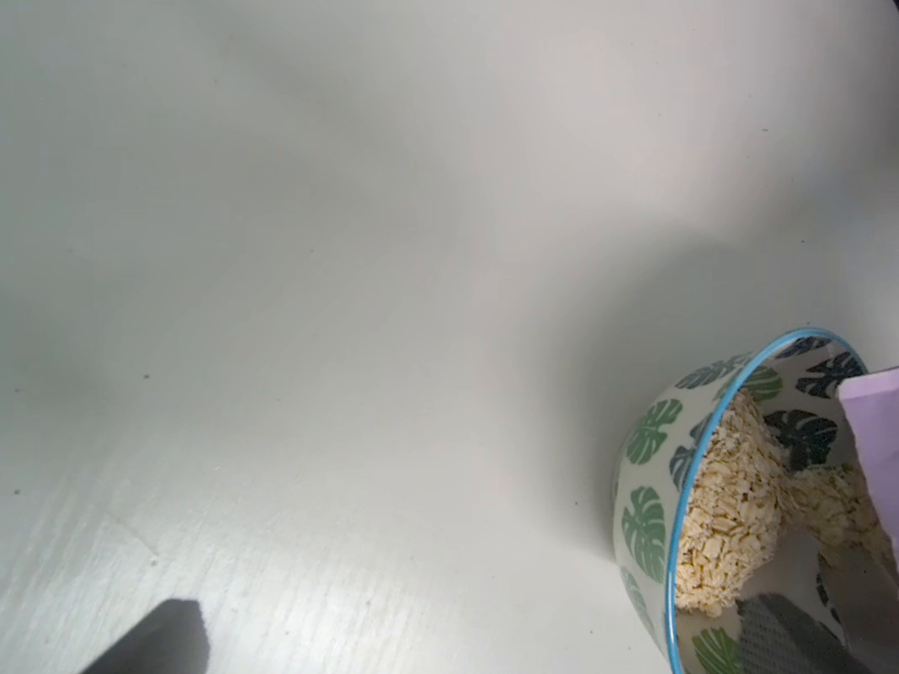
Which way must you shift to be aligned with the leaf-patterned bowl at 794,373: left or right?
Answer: right
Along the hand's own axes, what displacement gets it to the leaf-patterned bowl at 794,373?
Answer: right 11.5 cm, down 2.4 cm, forward 10.5 cm
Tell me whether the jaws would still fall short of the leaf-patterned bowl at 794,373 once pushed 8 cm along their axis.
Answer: yes
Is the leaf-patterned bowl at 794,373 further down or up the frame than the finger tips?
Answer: up
